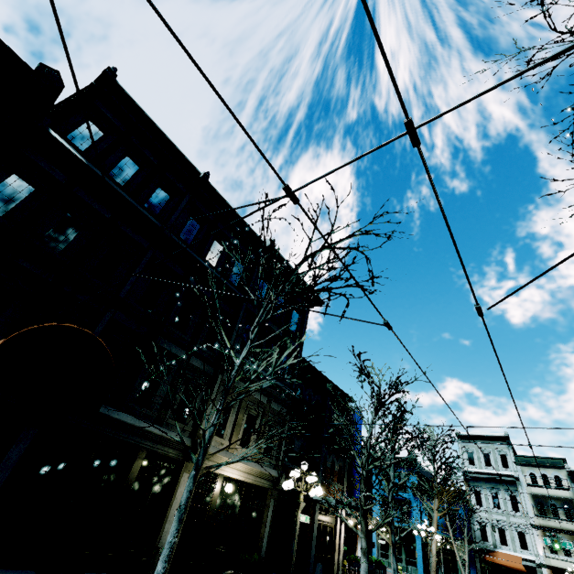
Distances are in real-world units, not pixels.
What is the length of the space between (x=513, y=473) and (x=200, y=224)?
1584 inches

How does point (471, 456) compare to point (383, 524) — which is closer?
point (383, 524)

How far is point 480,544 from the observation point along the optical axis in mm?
27298

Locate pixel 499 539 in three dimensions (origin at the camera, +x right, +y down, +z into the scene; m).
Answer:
(21.10, 25.17, 29.49)

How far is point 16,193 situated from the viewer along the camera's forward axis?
8.64 metres

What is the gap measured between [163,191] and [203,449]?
415 inches

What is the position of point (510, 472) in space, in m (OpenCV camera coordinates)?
(23.83, 19.88, 31.63)

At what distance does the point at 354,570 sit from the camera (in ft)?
61.6

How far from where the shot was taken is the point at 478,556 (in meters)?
29.5

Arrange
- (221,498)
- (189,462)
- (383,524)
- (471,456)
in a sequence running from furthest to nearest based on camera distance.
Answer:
(471,456), (383,524), (221,498), (189,462)

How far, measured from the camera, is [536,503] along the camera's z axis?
29525 millimetres

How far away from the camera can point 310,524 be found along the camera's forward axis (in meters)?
15.3

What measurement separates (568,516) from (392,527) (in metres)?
25.7

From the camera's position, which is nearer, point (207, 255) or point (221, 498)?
point (221, 498)

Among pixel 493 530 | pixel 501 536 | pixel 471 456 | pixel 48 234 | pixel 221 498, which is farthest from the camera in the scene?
pixel 471 456

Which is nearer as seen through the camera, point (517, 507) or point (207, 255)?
point (207, 255)

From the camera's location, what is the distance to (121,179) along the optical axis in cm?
1143

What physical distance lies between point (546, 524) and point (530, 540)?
2.17m

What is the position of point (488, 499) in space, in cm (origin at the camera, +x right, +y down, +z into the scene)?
(2156, 2280, 3174)

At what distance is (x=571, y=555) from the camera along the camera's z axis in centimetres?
2660

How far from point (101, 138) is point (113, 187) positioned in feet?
7.33

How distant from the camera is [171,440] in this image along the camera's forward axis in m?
10.2

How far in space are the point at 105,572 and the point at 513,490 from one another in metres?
39.3
